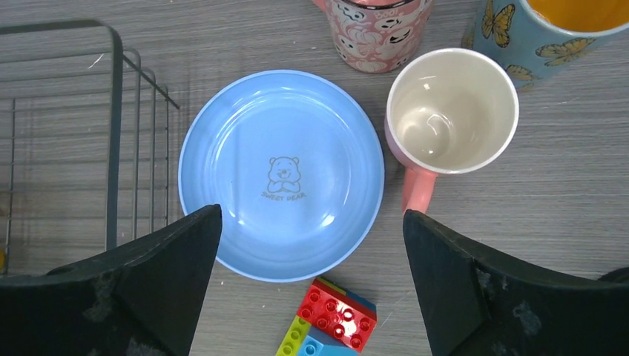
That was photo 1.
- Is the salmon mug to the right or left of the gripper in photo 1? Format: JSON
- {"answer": "right"}
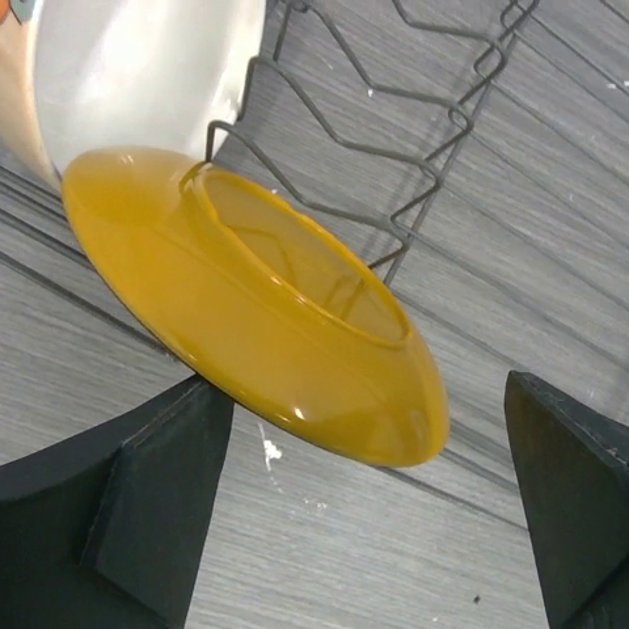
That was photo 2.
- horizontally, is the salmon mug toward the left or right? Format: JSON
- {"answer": "left"}
